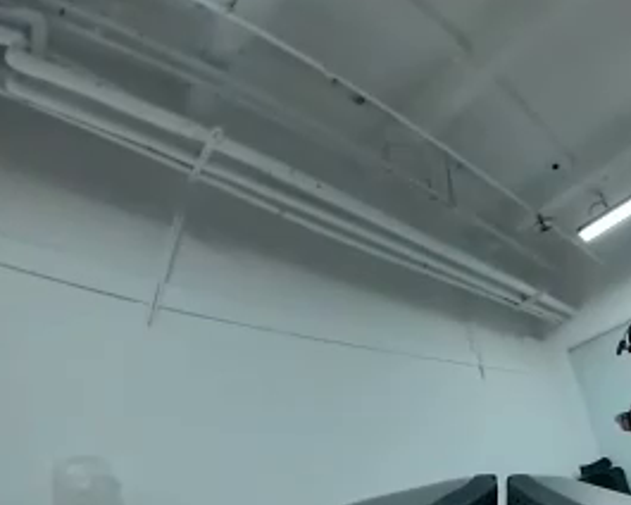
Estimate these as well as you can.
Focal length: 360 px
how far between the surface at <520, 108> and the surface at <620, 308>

2.41 m

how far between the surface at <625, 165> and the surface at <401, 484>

3.47 m

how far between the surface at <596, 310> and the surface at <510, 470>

2.17 m

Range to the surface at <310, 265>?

2.63 m

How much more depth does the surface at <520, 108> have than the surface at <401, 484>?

0.72 m

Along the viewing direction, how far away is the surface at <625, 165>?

2.58 m

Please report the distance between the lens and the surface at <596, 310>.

3.08 m

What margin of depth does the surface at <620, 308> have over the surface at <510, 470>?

0.59 m

